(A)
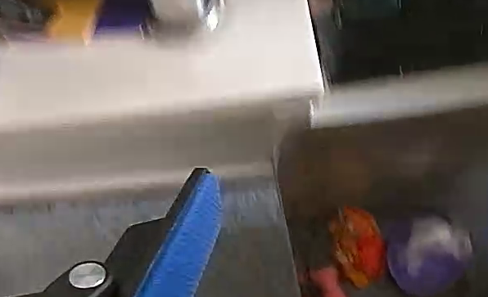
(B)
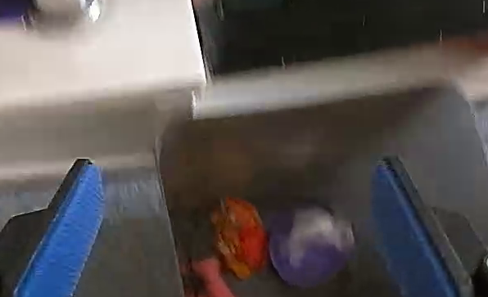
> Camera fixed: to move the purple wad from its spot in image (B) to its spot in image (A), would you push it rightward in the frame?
yes
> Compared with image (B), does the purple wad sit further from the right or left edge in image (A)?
left
